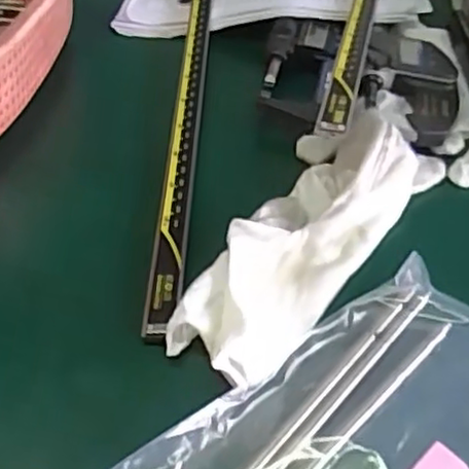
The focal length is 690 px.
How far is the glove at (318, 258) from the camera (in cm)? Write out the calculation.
Edge pixels: (378, 110), (168, 355)
Real span ≈ 15.5 cm
Span in pixels = √((378 - 168)² + (355 - 110)²) = 323 px
Depth = focal length × real span / span in pixels = 690 × 15.5 / 323 = 33.1 cm
